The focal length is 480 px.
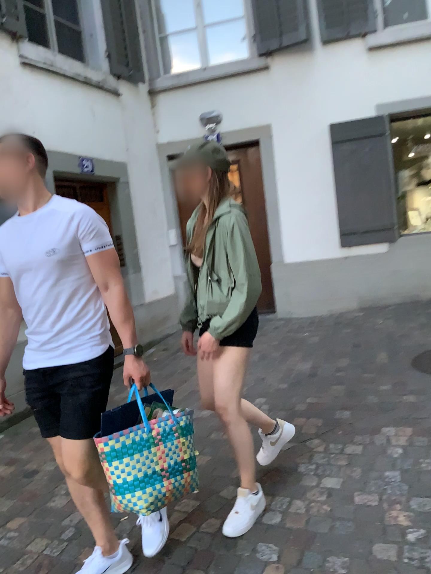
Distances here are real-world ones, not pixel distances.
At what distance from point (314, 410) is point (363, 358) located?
1017 mm

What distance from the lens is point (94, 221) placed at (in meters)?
1.79

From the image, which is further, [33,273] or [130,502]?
[33,273]

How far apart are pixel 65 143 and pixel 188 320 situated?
2.85 metres

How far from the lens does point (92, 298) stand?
5.90ft

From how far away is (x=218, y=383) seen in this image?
2.09 meters

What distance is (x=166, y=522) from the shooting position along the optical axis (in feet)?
6.76

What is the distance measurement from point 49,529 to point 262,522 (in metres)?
1.02

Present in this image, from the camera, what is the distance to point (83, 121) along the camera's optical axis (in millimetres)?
4609

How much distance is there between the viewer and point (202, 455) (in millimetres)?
2324

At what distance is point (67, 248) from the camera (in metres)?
1.75

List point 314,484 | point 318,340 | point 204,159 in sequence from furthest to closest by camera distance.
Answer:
point 318,340 > point 314,484 > point 204,159

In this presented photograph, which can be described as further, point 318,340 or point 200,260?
point 318,340

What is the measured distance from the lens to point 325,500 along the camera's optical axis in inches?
85.6

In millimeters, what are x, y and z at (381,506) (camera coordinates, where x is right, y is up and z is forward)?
(727, -985, 2080)

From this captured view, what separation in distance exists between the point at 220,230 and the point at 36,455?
7.01 ft

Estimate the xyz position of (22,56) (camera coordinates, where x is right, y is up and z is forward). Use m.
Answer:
(-1.62, 1.90, 4.04)

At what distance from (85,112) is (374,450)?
12.9ft

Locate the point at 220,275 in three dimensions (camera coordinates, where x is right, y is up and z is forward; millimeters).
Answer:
(23, 21, 2020)

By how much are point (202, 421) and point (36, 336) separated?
31.4 inches

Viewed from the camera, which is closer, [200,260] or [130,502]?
[130,502]

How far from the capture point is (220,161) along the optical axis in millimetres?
2025

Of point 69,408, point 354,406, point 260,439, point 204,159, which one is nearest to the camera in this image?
point 69,408
